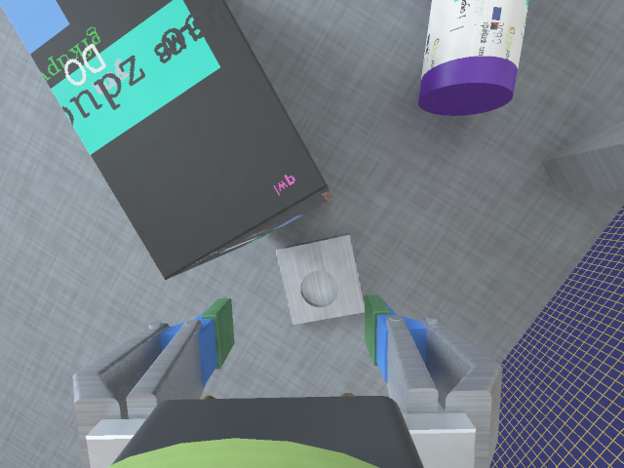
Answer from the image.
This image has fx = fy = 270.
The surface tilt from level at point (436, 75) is 59°.
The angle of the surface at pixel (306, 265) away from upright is 90°.
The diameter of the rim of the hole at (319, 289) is 3 cm.
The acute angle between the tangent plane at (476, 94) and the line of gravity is 0°.
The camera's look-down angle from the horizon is 83°.
